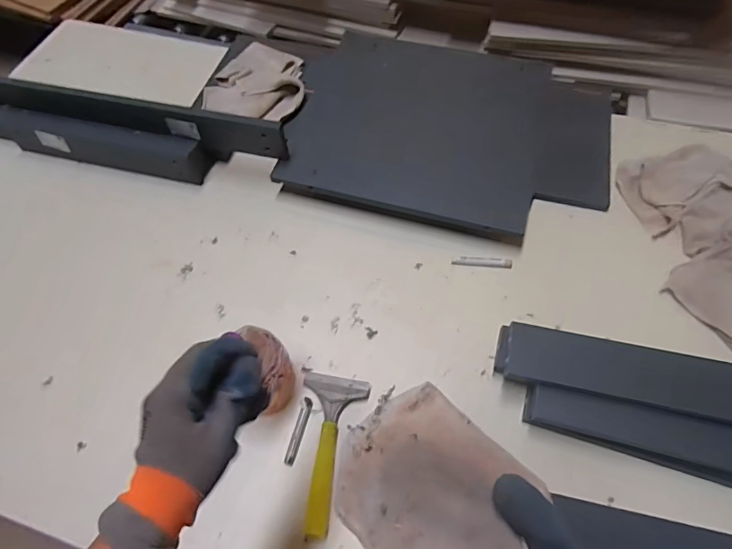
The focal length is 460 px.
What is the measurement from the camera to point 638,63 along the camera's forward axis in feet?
5.03

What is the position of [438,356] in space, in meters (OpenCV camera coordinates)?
(0.111, 0.128, 0.728)

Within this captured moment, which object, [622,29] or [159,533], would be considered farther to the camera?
[622,29]

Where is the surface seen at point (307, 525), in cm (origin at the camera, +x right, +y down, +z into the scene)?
(-7.6, 32.3, 59.1)

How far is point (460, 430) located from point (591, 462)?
1.401ft

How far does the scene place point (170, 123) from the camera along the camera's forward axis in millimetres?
846

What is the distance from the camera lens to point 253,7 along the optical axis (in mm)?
1792

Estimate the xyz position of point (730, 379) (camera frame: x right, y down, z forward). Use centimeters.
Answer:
(47.1, 13.6, 62.1)

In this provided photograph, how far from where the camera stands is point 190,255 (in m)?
0.81

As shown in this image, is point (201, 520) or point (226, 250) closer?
point (201, 520)

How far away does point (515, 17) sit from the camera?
149.3cm

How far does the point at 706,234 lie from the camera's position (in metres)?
0.82

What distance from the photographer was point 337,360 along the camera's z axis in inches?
28.40

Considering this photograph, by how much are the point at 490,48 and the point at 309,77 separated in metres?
0.84

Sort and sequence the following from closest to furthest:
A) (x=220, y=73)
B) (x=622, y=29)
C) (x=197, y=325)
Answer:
(x=197, y=325) < (x=220, y=73) < (x=622, y=29)

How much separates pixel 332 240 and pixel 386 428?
1.734 ft

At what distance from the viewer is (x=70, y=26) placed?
1.13 meters

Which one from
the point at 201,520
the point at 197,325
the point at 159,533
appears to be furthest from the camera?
the point at 197,325

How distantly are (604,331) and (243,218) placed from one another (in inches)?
25.48

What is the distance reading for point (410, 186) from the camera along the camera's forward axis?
869mm

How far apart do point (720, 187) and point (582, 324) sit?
1.268 feet

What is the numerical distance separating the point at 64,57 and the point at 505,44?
1.30m
